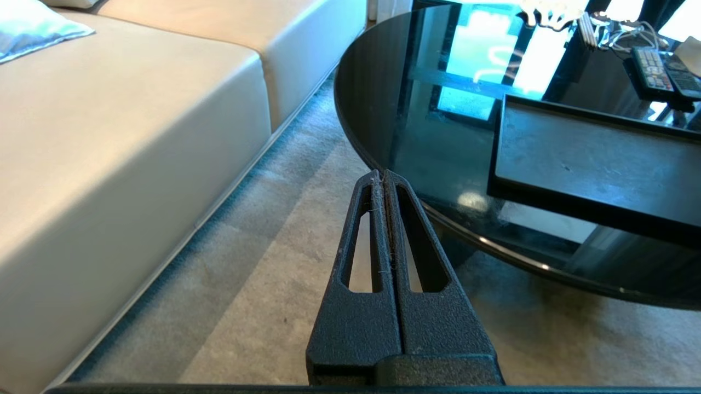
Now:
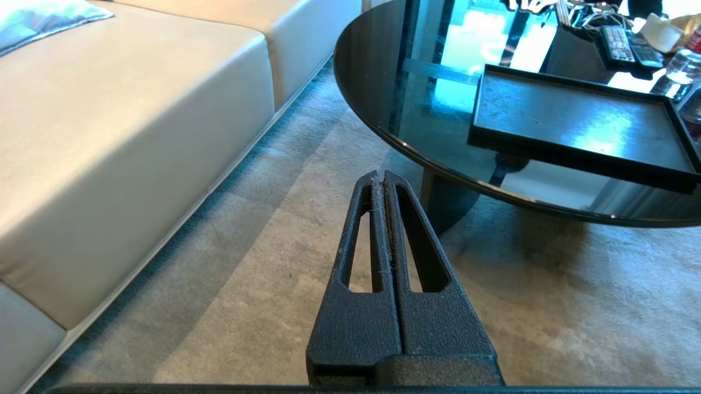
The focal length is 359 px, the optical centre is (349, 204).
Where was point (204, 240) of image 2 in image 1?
[192, 277]
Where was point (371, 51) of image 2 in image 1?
[375, 76]
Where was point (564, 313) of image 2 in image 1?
[588, 369]
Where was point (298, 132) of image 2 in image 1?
[297, 152]
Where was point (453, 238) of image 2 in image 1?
[463, 277]
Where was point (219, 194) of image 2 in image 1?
[210, 224]
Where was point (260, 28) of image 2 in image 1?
[255, 47]
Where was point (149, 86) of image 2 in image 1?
[125, 119]
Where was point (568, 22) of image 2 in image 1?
[594, 41]
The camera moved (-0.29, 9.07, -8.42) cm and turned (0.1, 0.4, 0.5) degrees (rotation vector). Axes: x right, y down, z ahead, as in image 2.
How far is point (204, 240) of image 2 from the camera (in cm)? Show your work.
In image 1: (192, 277)
Lens distortion: small
With the camera's turn undone = (192, 277) rotated by (-0.1, -0.4, -0.5) degrees = (190, 279)
Shift in y = 279 - 240 = 39 px
Pixels from centre = 279 - 204 = 75 px
Depth = (focal length * move down - pixels from centre * move ahead) / shift = (359 * 9.07 - 75 * (-8.42)) / 39 = (3256.13 - (-631.5)) / 39 = 3887.63 / 39 = 99.7 cm
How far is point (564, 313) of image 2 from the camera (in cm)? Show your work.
In image 1: (588, 369)
Lens distortion: small
With the camera's turn undone = (588, 369) rotated by (-0.1, -0.4, -0.5) degrees = (586, 367)
Shift in y = 367 - 313 = 54 px
Pixels from centre = 367 - 204 = 163 px
Depth = (focal length * move down - pixels from centre * move ahead) / shift = (359 * 9.07 - 163 * (-8.42)) / 54 = (3256.13 - (-1372.46)) / 54 = 4628.59 / 54 = 85.7 cm
